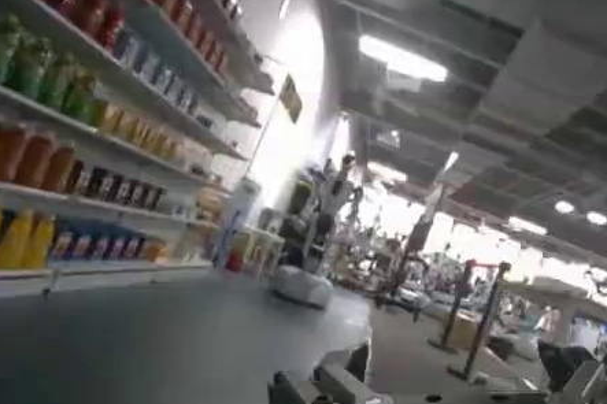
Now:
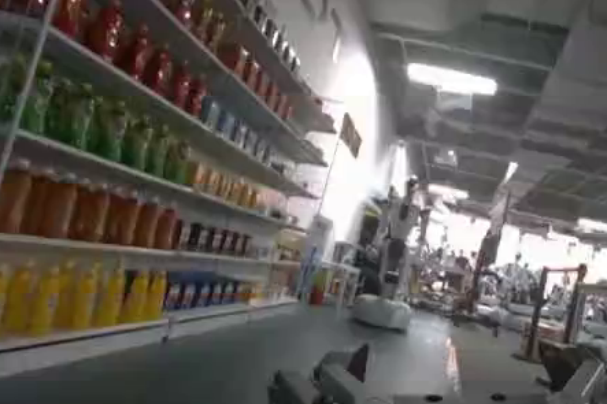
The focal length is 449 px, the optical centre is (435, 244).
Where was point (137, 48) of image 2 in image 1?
out of view
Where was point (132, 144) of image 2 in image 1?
[23, 68]
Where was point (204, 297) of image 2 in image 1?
[101, 250]
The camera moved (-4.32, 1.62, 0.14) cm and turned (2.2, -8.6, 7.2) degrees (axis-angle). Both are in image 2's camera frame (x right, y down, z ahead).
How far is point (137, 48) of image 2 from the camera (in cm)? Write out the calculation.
Same point in image 1: out of view, so can't triangulate
Depth: about 159.3 cm
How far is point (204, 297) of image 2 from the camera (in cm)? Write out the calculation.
Same point in image 1: (101, 250)
Lens distortion: small
Without the rotation = (101, 250) rotated by (-2.2, 8.6, -7.2) degrees = (199, 300)
Parallax in x = 199 - 204 = -5 px, too small to triangulate
Depth: about 250.1 cm
